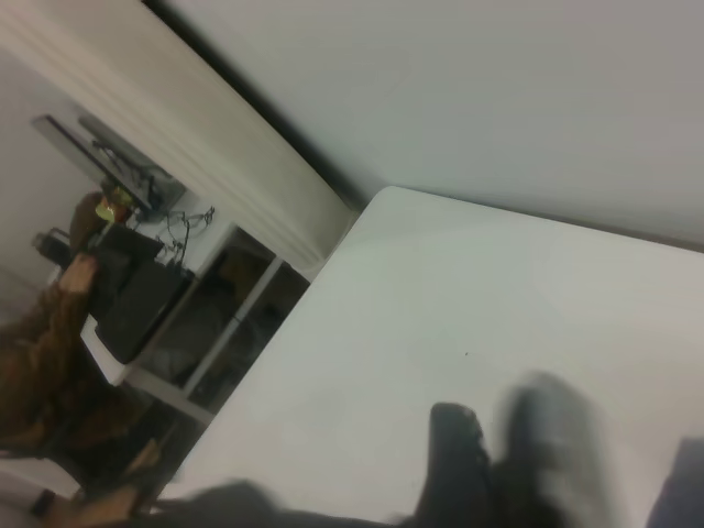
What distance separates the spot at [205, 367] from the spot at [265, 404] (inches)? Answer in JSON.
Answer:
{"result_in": 34.4}
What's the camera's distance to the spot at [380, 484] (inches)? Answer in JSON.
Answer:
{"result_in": 26.2}
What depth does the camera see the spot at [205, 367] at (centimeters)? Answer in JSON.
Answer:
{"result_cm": 172.0}
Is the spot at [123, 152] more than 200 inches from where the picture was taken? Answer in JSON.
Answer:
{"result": false}
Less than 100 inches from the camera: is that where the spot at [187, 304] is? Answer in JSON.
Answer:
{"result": true}
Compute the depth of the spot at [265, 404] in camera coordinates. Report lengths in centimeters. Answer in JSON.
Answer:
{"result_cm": 88.7}
